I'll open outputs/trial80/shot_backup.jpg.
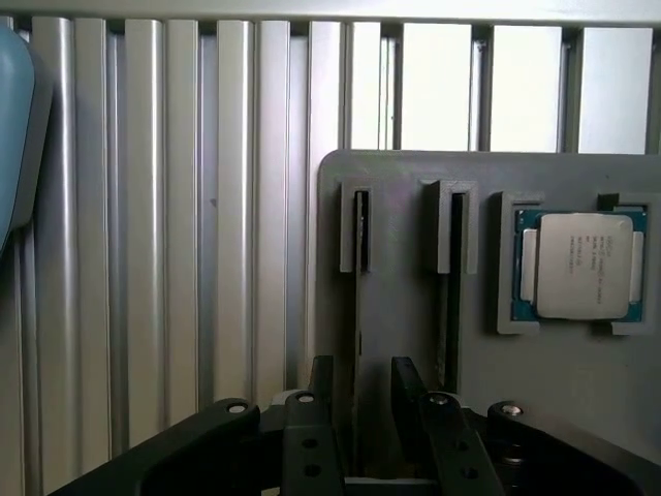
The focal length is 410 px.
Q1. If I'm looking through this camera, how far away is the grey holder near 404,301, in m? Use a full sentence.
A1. The camera sees the grey holder near 404,301 at a depth of 0.18m.

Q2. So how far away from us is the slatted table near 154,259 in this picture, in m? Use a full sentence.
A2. In camera coordinates, the slatted table near 154,259 has a depth of 0.18m.

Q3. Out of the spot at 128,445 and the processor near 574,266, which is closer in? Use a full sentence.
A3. Looking at the spot at 128,445 and the processor near 574,266, what sits nearer the lens is the processor near 574,266.

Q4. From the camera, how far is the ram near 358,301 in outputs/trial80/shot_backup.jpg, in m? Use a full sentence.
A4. The ram near 358,301 in outputs/trial80/shot_backup.jpg lies at roughly 0.15m from the camera.

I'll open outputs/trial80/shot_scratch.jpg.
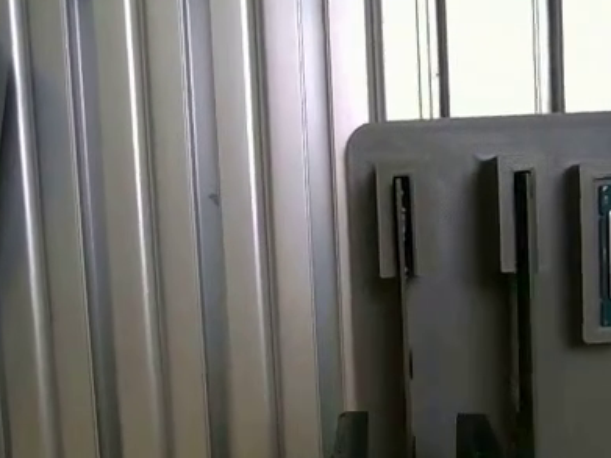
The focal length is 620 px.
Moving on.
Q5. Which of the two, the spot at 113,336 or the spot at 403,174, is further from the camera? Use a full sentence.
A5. In this photo, of the spot at 113,336 and the spot at 403,174, the more distant one is the spot at 113,336.

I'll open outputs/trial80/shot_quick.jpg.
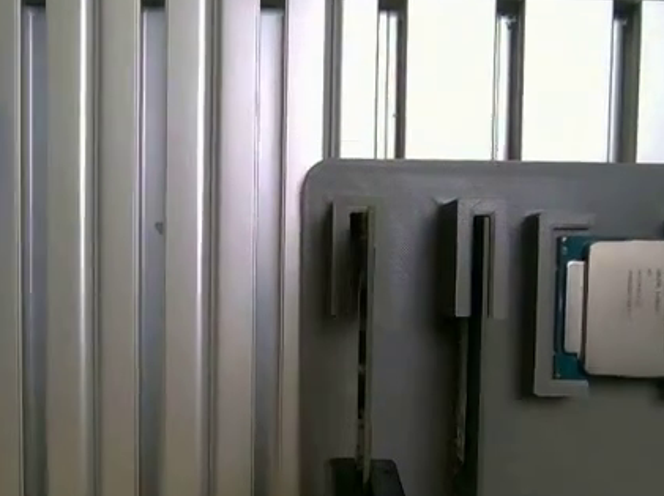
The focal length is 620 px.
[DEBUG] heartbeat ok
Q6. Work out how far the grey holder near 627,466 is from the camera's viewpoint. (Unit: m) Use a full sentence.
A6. Along the camera's viewing axis, the grey holder near 627,466 is 0.20m out.

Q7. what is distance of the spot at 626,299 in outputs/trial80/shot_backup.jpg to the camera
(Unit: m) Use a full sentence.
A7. The scene depth at the spot at 626,299 in outputs/trial80/shot_backup.jpg is 0.16m.

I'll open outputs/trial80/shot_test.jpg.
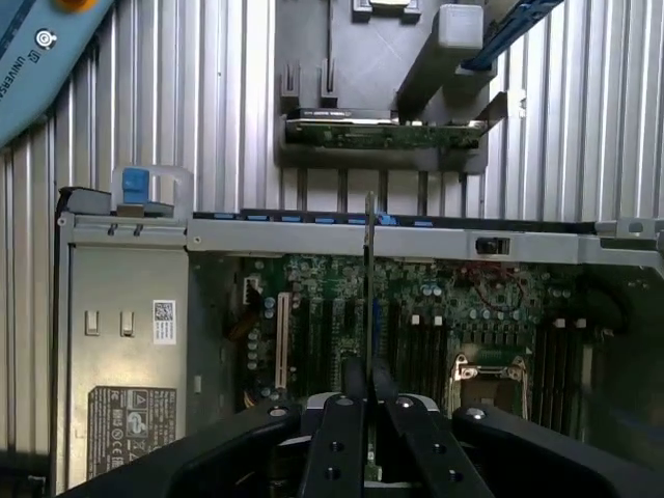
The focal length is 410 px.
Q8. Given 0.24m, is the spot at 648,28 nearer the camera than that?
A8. No.

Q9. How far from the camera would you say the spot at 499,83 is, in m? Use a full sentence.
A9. The spot at 499,83 appears at a camera distance of 0.40m.

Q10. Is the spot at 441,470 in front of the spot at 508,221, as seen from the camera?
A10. Yes.

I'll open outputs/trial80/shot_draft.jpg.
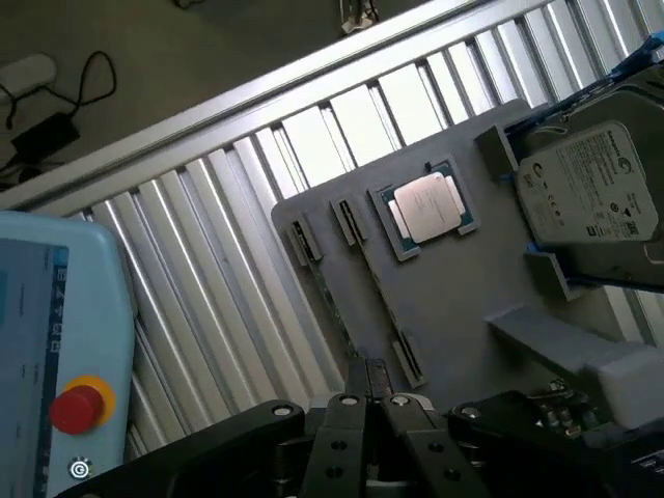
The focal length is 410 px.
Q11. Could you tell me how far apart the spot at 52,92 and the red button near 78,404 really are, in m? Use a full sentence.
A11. The spot at 52,92 and the red button near 78,404 are 1.28m apart.

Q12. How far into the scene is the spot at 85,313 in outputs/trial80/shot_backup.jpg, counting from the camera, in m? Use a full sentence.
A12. In camera coordinates, the spot at 85,313 in outputs/trial80/shot_backup.jpg has a depth of 0.18m.

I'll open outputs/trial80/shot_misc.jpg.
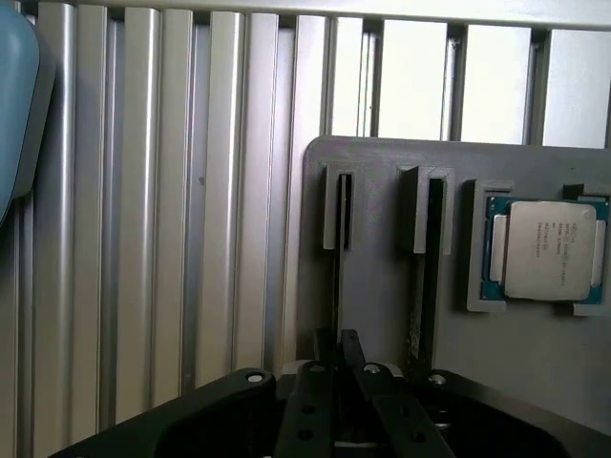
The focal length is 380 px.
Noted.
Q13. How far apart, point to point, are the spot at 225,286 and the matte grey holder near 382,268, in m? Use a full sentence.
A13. A straight line from the spot at 225,286 to the matte grey holder near 382,268 would be 0.07m long.

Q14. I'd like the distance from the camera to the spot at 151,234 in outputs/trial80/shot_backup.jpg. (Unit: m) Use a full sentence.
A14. The spot at 151,234 in outputs/trial80/shot_backup.jpg sits 0.18m from the camera.

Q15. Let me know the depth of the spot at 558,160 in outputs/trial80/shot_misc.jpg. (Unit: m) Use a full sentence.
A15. Looking through the camera, the spot at 558,160 in outputs/trial80/shot_misc.jpg is about 0.17m away.

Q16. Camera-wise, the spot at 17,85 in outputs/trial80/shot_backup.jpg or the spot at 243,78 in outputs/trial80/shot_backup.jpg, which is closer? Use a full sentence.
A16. Weighing the spot at 17,85 in outputs/trial80/shot_backup.jpg against the spot at 243,78 in outputs/trial80/shot_backup.jpg for camera distance, the nearer is the spot at 17,85 in outputs/trial80/shot_backup.jpg.

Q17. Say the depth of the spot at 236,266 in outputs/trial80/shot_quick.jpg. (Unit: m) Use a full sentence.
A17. The photo places the spot at 236,266 in outputs/trial80/shot_quick.jpg at a depth of 0.21m.

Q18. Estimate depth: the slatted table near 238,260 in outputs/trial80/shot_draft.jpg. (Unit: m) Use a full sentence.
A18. The distance from the camera to the slatted table near 238,260 in outputs/trial80/shot_draft.jpg is 0.32m.

